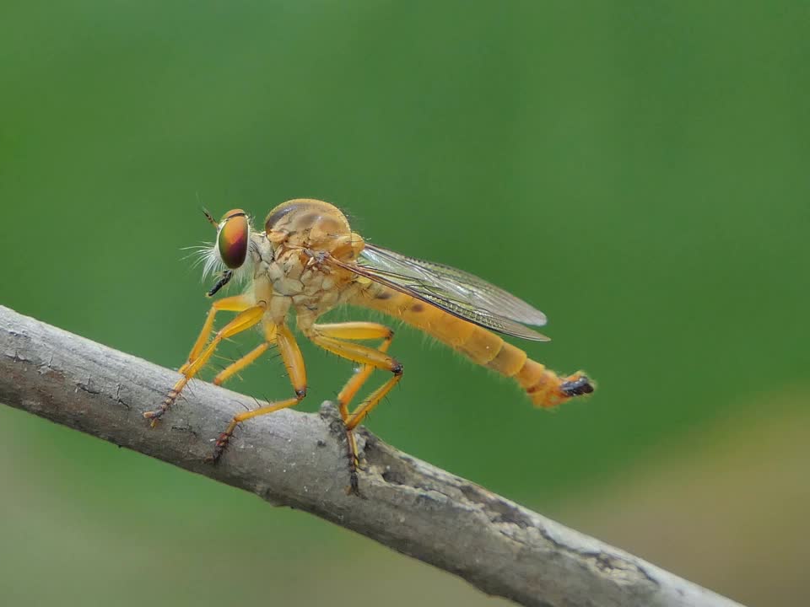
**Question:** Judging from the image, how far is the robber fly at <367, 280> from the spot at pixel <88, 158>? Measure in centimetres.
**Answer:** Around 2 centimetres

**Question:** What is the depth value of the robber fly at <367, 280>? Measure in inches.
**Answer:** Around 2 inches

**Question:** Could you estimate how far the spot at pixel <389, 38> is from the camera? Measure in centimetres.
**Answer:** Around 7 centimetres

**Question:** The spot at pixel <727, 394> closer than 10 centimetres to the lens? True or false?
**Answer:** True

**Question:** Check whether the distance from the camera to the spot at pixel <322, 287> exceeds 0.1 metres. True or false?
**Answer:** False

